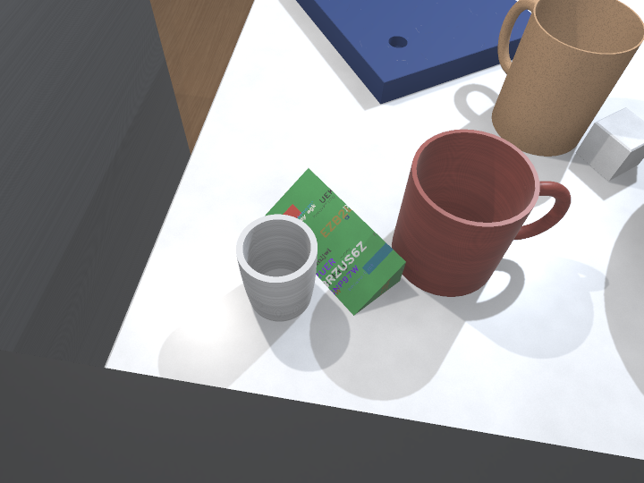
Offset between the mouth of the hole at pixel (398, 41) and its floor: 11 millimetres
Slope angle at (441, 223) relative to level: 90°
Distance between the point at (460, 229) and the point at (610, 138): 209 millimetres
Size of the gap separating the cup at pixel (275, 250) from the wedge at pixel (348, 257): 7 millimetres
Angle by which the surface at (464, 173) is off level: 90°
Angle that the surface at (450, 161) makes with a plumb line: 0°
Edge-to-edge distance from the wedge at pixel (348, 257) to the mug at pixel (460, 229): 5 millimetres
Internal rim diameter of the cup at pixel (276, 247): 43 millimetres
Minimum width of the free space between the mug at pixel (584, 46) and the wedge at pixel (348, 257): 178 millimetres
